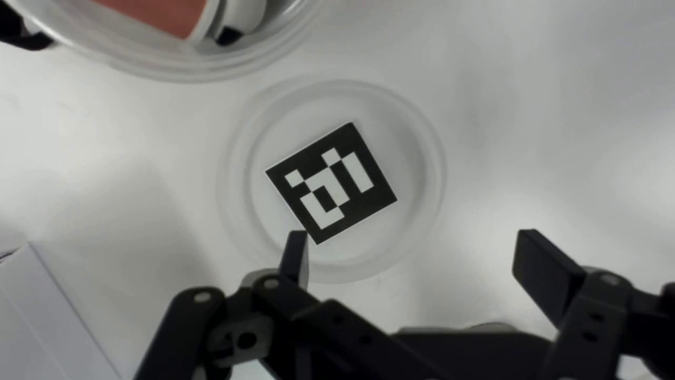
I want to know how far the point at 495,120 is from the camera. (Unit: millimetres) approx. 213 millimetres
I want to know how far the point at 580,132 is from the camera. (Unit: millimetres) approx. 219 millimetres
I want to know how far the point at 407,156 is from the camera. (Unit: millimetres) approx. 218 millimetres
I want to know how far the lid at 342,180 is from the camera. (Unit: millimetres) approx. 220 millimetres
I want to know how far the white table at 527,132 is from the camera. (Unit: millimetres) approx. 217 millimetres
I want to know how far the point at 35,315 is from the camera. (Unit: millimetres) approx. 212 millimetres
